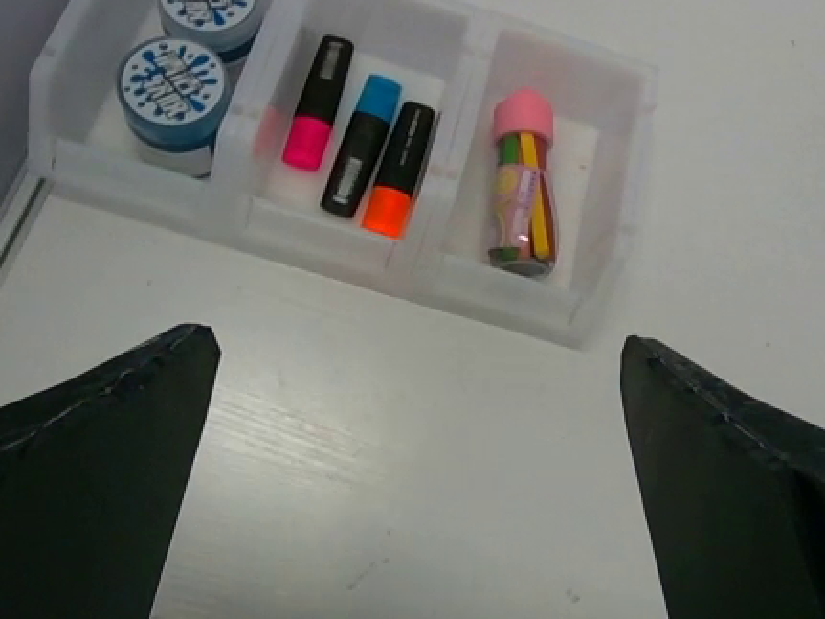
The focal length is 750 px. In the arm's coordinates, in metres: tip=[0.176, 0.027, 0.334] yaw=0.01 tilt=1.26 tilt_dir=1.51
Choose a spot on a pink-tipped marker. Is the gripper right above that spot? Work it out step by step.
Pink-tipped marker: at (311, 131)
Going straight down, the gripper lands at: (333, 483)
Error right in the picture: about -0.029 m
Error up in the picture: about 0.222 m
Picture right, in the arm's axes = (cos(yaw), sin(yaw)) = (cos(0.01), sin(0.01)) = (1.000, 0.010)
Picture up, in the arm's axes = (-sin(yaw), cos(yaw)) = (-0.010, 1.000)
Move = error right * picture right + error up * picture up = -0.029 * (1.000, 0.010) + 0.222 * (-0.010, 1.000) = (-0.031, 0.222) m
Target = tip + move = (0.176, 0.027) + (-0.031, 0.222) = (0.145, 0.249) m
Length of the move = sqrt((-0.031)^2 + 0.222^2) = 0.224 m
Lined up (within 0.02 m)? 0.224 >= 0.02, so no
